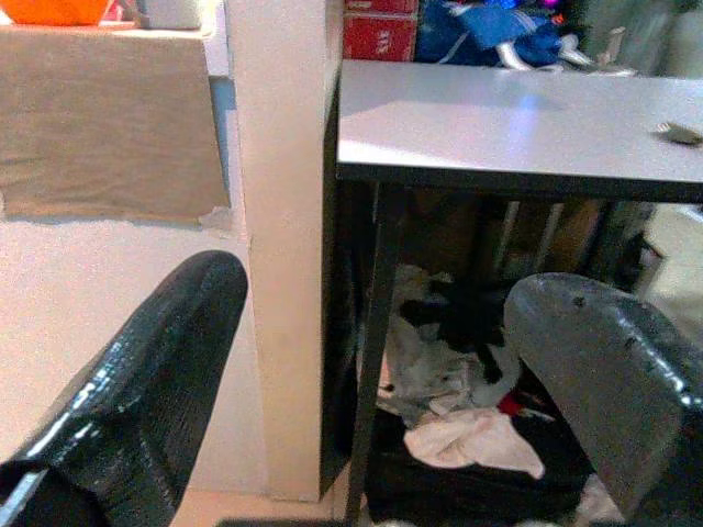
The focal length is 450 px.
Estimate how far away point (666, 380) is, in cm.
6.1
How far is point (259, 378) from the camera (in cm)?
72.0
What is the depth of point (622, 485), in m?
0.070
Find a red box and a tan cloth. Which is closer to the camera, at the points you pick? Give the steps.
Red box: at (375, 35), depth ≈ 97.6 cm
Tan cloth: at (108, 126), depth ≈ 50.0 cm
Depths: 50.0 < 97.6
Answer: tan cloth
